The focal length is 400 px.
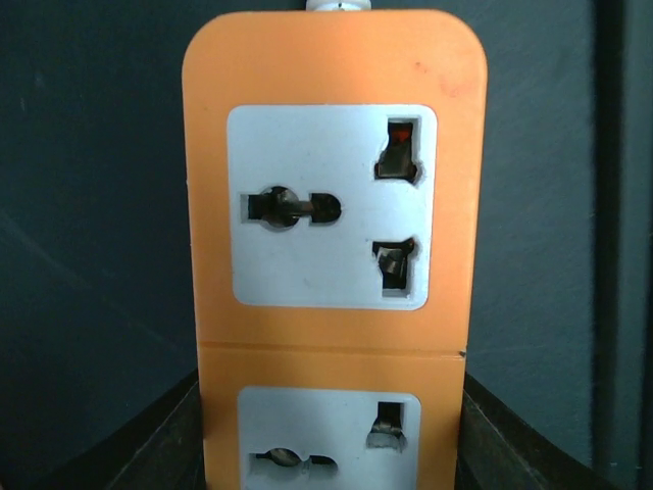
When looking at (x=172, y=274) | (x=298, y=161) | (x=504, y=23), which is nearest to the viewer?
(x=298, y=161)

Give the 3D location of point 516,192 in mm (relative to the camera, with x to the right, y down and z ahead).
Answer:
(55, -16, 116)

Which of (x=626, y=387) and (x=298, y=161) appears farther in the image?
(x=626, y=387)

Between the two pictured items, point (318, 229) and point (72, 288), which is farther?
point (72, 288)

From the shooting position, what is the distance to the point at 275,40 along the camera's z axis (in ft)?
0.209

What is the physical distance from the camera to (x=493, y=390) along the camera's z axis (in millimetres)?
138

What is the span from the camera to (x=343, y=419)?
0.073m

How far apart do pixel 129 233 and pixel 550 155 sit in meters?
0.126

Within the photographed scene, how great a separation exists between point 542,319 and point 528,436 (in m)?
0.077

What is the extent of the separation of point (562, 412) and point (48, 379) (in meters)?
0.181

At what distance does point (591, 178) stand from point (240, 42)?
4.13 inches

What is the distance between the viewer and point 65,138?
11.2 centimetres

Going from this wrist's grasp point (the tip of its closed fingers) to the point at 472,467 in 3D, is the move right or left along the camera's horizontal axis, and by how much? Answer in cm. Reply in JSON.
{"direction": "right", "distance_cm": 2.7}

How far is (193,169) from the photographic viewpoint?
0.068m

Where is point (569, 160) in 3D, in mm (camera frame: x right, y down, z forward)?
(69, -25, 114)

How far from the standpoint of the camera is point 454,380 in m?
0.072

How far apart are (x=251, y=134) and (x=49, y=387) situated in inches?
5.14

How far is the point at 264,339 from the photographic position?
7.2 cm

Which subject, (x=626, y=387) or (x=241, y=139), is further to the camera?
(x=626, y=387)

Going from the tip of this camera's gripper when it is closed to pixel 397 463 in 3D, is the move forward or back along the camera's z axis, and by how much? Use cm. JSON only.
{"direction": "back", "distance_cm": 2.1}

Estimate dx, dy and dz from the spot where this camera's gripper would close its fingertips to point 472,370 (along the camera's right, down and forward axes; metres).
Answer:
(0.049, 0.008, 0.040)

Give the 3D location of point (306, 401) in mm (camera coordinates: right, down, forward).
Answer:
(-4, 28, 73)

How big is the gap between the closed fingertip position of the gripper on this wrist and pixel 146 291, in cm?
6.9

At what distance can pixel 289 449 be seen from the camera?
0.075m

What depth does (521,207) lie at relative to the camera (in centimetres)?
11.8

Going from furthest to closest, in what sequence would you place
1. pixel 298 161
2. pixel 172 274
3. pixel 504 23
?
pixel 172 274, pixel 504 23, pixel 298 161

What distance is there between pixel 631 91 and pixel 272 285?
4.37 inches
